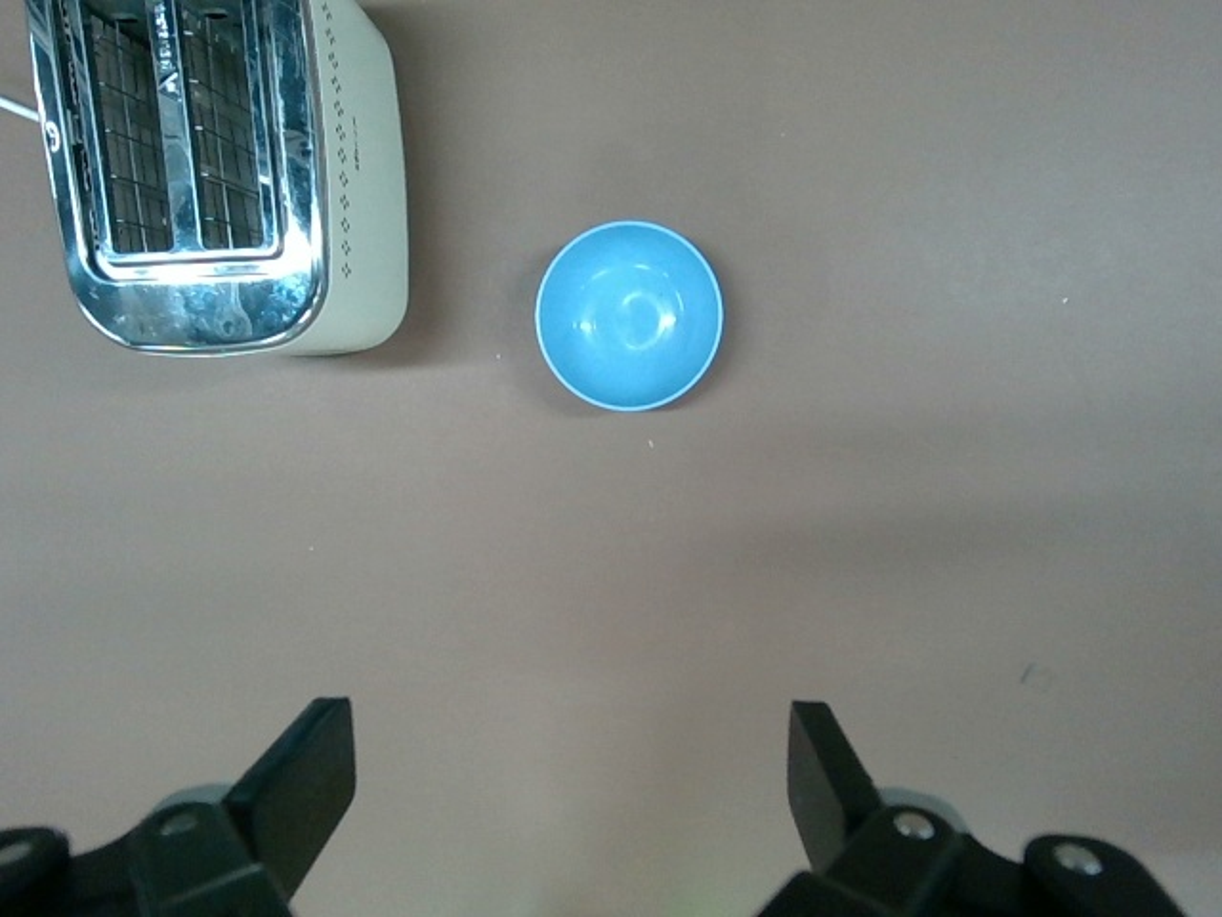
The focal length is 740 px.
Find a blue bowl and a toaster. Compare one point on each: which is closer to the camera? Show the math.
Blue bowl: pixel (631, 297), depth: about 56.3 cm
Toaster: pixel (222, 138), depth: about 43.2 cm
Depths: 43.2 < 56.3
Closer to the camera: toaster
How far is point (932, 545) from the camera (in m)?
0.605
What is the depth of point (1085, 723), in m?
0.625
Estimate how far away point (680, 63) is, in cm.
55.6
